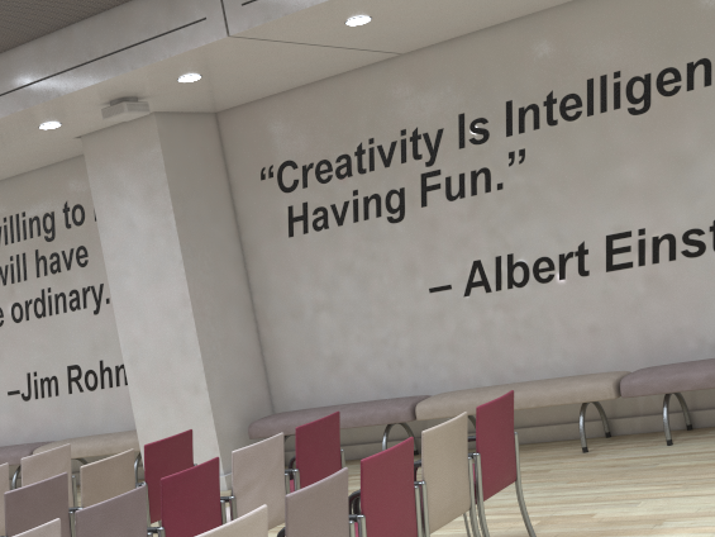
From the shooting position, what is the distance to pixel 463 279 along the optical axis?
9.74m

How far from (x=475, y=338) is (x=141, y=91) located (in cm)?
351

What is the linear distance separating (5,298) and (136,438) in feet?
9.36

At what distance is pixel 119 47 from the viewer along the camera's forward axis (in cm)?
844

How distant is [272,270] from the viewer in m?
10.9

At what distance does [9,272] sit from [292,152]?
4.28 m

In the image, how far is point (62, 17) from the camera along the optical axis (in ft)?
27.6

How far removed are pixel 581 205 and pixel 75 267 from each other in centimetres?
596

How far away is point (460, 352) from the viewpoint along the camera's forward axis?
985 cm

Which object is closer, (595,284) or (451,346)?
(595,284)

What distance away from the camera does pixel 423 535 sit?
18.2ft

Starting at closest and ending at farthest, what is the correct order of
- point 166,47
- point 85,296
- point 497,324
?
point 166,47 < point 497,324 < point 85,296

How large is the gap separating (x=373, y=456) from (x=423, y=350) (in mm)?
4961

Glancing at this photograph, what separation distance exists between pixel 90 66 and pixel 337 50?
1.93m

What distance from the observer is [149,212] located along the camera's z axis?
10.6 metres

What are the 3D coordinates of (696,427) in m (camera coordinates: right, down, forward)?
(2.64, 1.24, 8.66)

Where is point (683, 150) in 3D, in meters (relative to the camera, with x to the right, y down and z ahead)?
(2.52, -0.91, 8.53)

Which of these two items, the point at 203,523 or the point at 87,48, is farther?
the point at 87,48

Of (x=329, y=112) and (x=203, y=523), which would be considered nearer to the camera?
(x=203, y=523)

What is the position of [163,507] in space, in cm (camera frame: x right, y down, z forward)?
(-97, 120, 578)

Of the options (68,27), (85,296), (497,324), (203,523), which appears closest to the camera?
(203,523)

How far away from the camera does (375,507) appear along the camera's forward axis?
515 centimetres

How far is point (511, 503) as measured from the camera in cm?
750
